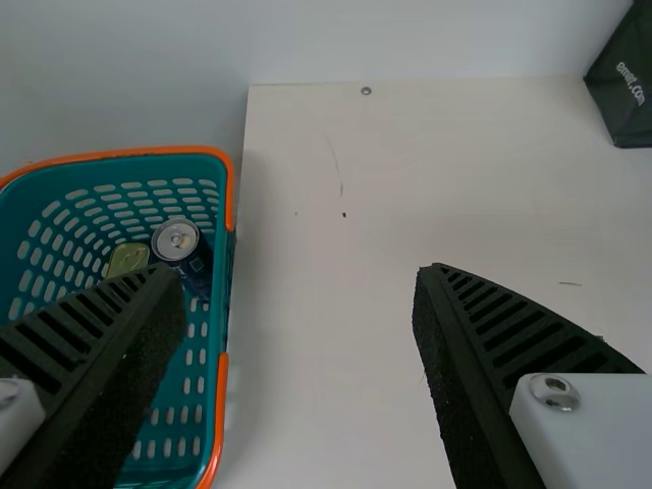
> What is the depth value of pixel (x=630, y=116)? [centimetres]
48.8
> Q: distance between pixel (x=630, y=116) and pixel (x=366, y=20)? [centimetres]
34.9
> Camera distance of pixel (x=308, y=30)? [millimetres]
505
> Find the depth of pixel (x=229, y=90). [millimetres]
582
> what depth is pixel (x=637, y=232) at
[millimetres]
454
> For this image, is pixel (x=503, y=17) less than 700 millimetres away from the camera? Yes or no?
Yes.
